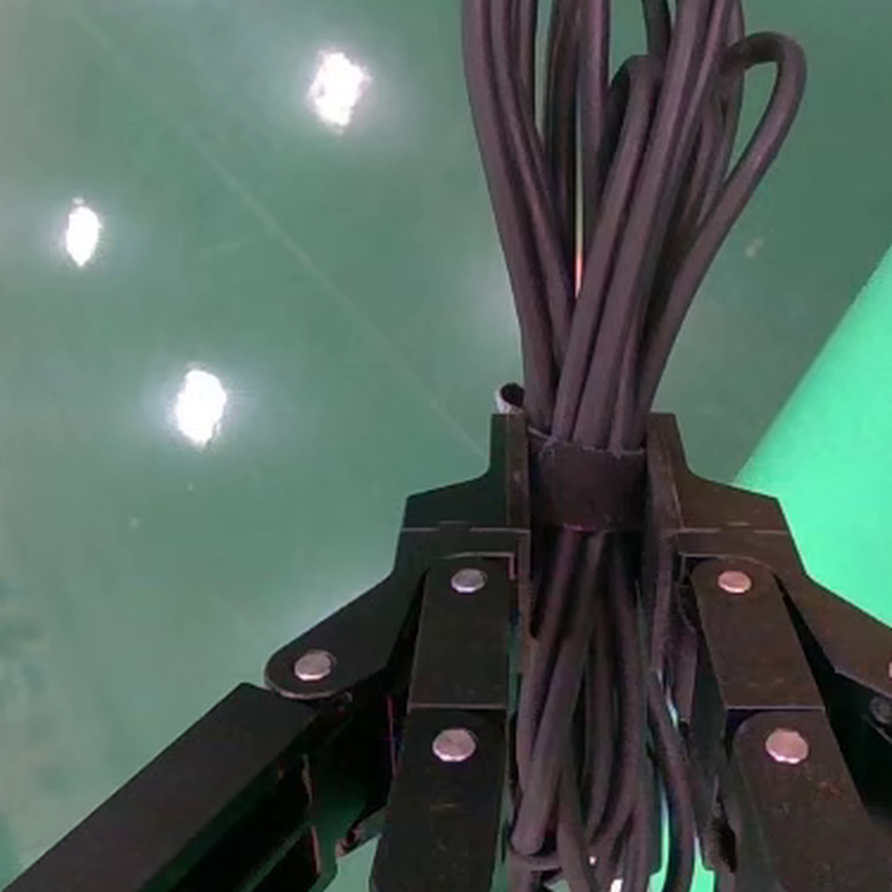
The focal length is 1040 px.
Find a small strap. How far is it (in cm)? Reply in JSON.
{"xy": [586, 479], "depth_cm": 15.1}
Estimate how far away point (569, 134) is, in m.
0.152
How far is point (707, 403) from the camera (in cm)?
44.5
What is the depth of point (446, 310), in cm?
54.5
